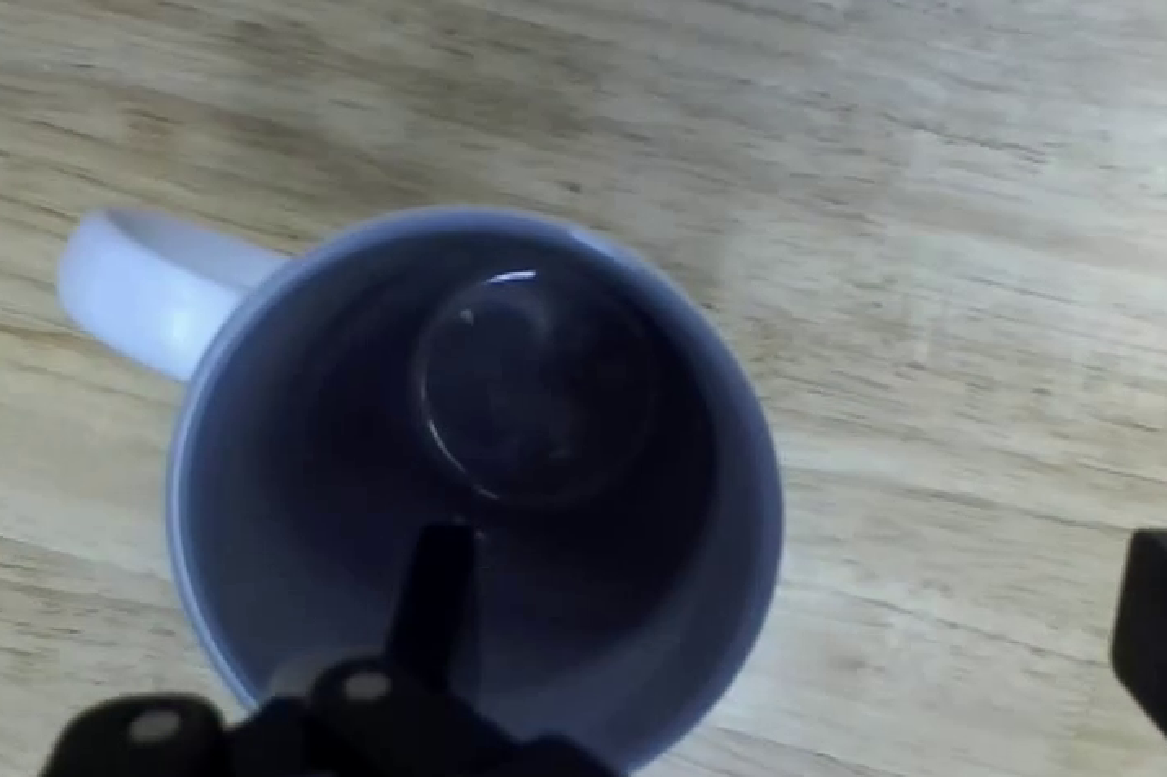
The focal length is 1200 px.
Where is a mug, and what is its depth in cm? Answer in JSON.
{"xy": [463, 370], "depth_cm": 27.6}
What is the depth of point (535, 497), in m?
0.280
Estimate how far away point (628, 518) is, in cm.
25.7
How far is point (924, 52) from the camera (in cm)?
27.0
